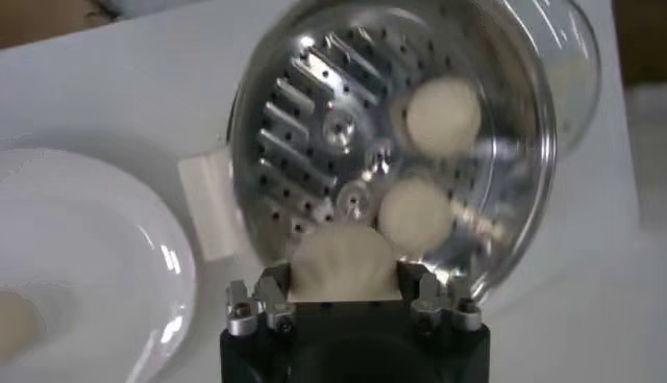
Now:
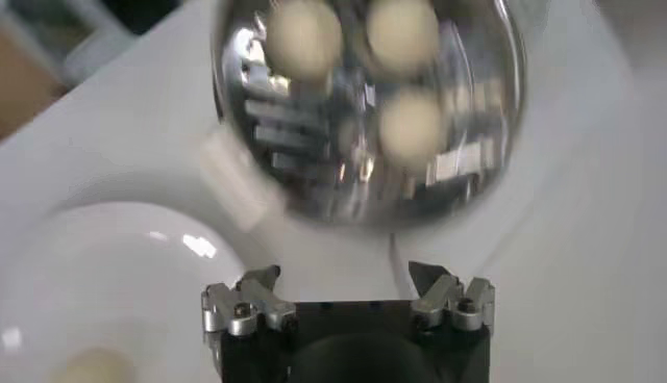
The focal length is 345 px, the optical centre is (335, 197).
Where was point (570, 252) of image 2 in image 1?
[511, 367]
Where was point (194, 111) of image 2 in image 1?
[212, 98]
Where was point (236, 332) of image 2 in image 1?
on the gripper
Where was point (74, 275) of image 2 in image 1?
[20, 213]
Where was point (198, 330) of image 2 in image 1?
[126, 313]
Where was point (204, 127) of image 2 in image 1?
[215, 118]
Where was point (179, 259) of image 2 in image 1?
[136, 237]
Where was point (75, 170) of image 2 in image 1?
[67, 109]
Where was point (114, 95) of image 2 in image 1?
[138, 50]
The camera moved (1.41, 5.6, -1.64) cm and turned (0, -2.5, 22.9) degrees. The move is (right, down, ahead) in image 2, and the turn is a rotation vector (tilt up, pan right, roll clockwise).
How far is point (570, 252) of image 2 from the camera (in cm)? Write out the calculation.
Match in image 1: (511, 367)
Lens distortion: small
With the camera's turn undone = (511, 367) rotated by (0, 2.5, -22.9) degrees = (584, 285)
Parallax in y = 285 − 252 = 33 px
Pixels from centre = 285 − 197 = 88 px
Depth = (focal length × move down − pixels from centre × move ahead) / parallax = (345 × 5.6 − 88 × (-1.64)) / 33 = (1932 − (-144.32)) / 33 = 2076.32 / 33 = 62.9 cm
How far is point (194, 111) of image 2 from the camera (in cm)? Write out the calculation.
Match in image 1: (212, 98)
Lens distortion: small
With the camera's turn undone = (212, 98) rotated by (0, 2.5, -22.9) degrees = (200, 151)
Parallax in y = 151 − 111 = 40 px
Pixels from centre = 151 − 197 = -46 px
Depth = (focal length × move down − pixels from centre × move ahead) / parallax = (345 × 5.6 − (-46) × (-1.64)) / 40 = (1932 − 75.44) / 40 = 1856.56 / 40 = 46.4 cm
